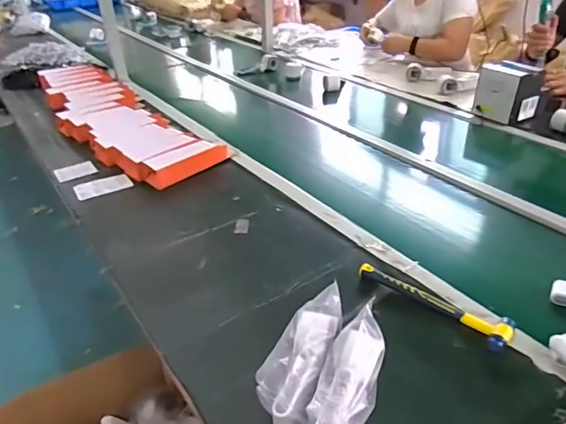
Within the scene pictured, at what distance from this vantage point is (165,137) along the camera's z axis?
3.883 feet

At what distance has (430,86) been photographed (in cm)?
159.3

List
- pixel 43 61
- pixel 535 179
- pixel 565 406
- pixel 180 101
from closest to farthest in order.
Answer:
1. pixel 565 406
2. pixel 535 179
3. pixel 43 61
4. pixel 180 101

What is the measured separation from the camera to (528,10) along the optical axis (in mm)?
1403

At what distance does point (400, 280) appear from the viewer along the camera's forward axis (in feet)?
2.465

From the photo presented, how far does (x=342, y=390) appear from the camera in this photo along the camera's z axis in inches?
20.80

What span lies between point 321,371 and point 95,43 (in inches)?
91.61

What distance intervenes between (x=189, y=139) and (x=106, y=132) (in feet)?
0.756

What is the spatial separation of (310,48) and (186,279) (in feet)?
5.048

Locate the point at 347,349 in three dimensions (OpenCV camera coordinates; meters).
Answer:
(0.081, 0.171, 0.557)

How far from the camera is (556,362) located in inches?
23.83

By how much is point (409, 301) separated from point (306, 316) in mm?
198

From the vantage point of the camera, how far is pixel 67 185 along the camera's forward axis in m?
1.067

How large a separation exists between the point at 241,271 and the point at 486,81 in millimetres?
947

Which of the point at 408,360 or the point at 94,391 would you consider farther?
the point at 94,391

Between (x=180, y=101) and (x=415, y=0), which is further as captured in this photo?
(x=180, y=101)

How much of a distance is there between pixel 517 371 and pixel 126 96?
135.7 cm

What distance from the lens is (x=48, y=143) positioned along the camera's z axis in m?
1.306

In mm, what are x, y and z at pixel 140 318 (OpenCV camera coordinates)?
(-230, 171, 722)

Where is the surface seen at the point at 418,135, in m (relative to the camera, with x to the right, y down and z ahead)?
(0.641, -0.364, 2.122)

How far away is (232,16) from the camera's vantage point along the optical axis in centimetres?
251.0

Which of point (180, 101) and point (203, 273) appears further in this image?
point (180, 101)

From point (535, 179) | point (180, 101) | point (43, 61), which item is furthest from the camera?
point (180, 101)
